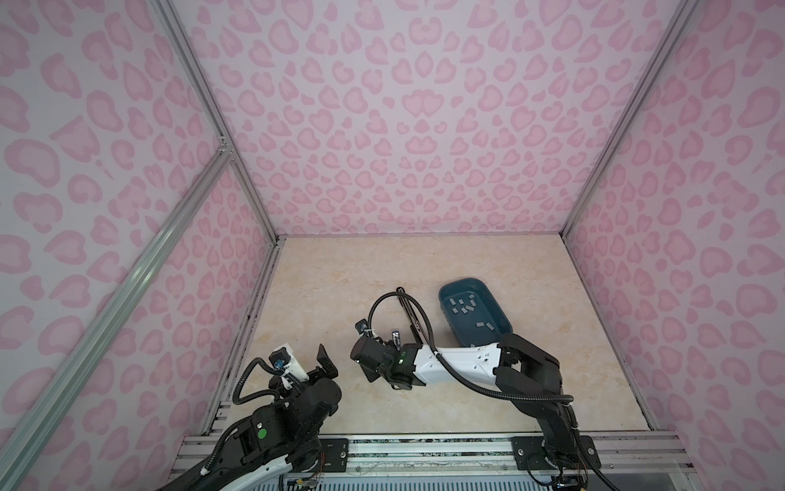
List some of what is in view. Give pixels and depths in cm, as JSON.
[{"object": "aluminium base rail", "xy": [368, 453], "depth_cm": 76.1}]
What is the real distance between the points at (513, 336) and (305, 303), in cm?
74.2
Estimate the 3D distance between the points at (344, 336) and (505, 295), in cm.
55.7
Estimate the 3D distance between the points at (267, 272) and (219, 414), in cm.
49.4
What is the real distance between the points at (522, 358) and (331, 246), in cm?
86.9
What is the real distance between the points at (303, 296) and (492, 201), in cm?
76.8
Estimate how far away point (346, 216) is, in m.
1.205
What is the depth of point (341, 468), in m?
0.730
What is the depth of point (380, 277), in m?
1.107
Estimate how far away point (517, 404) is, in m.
0.495
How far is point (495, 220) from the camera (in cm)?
121.9
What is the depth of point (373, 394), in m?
0.846
